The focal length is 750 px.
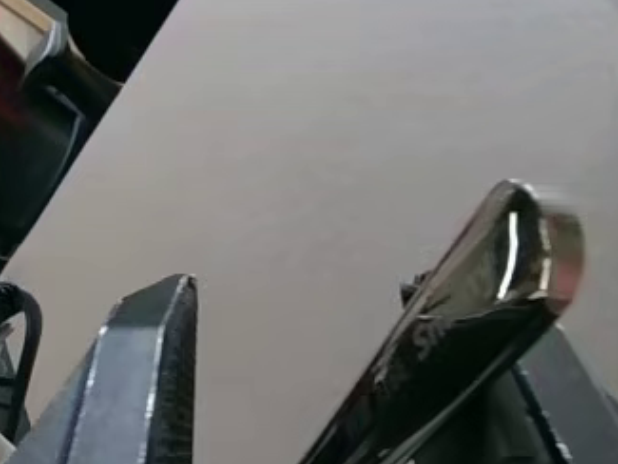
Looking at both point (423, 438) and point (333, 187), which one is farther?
point (333, 187)

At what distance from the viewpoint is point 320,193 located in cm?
29.9

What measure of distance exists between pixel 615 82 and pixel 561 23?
0.113 ft

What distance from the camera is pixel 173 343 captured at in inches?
2.90

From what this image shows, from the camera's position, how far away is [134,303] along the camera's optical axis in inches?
3.23

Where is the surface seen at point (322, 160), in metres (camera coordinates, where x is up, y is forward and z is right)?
(0.029, 0.310, 0.005)

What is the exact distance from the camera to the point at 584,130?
0.724 feet

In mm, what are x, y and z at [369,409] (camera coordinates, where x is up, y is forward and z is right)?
(-17, 72, 6)

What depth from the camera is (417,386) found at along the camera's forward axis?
0.067 meters

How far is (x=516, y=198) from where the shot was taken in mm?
63

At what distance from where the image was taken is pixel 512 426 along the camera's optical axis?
0.067 meters

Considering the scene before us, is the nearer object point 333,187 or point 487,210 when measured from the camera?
point 487,210

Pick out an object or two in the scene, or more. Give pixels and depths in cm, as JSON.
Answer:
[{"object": "handle", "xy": [428, 358], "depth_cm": 6.6}]

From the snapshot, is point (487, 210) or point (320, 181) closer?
point (487, 210)

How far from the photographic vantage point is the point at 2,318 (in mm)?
213

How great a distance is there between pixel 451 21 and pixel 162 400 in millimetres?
253
